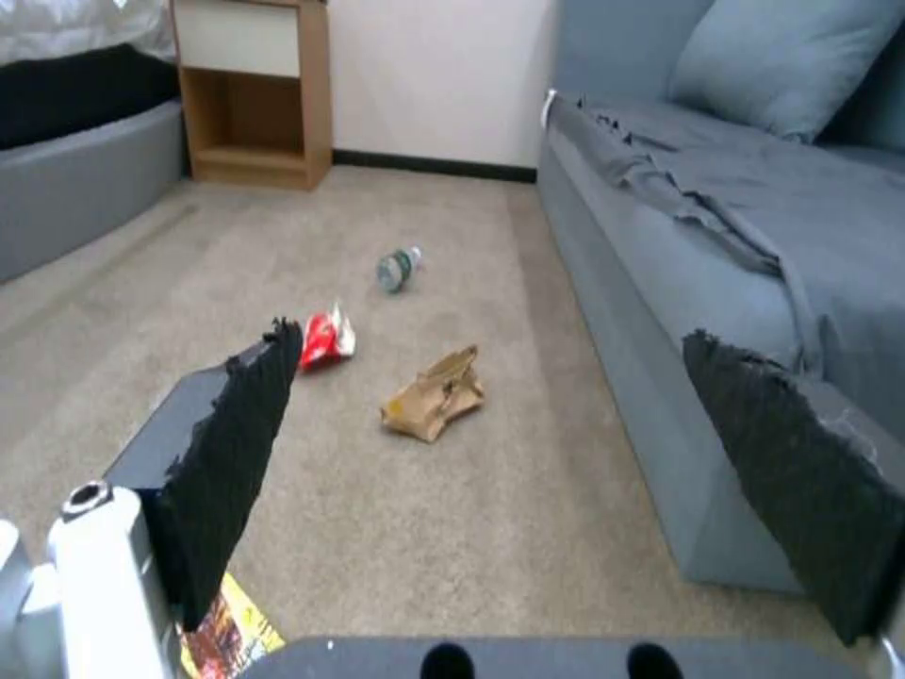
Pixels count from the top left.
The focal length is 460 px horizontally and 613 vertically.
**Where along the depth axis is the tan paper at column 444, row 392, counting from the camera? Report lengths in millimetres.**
758 mm.

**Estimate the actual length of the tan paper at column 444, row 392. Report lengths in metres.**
0.156 m.

